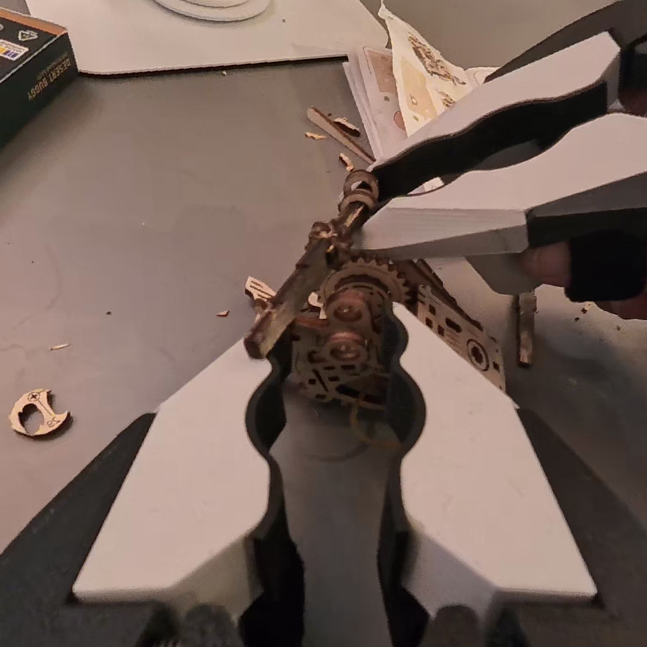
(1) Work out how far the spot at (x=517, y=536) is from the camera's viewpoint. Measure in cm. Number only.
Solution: 6.6
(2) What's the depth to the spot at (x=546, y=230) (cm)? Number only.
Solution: 13.4
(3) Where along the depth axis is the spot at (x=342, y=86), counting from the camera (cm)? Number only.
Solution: 32.2
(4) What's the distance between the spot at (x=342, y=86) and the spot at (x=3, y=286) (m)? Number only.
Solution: 0.234
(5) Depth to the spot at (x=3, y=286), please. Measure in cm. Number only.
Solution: 19.6
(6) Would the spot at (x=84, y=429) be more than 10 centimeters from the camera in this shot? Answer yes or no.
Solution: Yes
